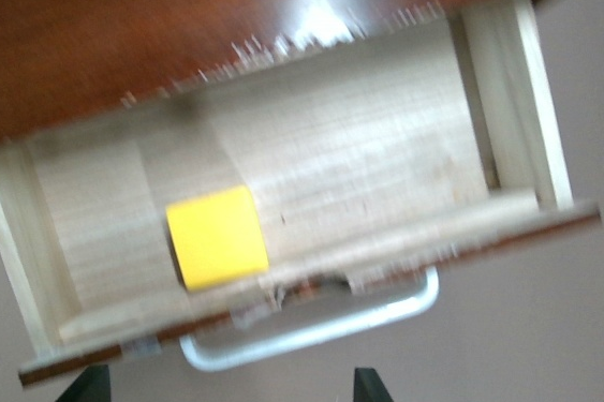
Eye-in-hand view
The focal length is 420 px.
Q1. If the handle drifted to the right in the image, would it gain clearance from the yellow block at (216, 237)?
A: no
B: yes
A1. B

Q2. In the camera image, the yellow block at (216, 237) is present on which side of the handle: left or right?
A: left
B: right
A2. A

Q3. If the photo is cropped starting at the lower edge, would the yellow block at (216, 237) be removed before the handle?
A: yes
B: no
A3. B

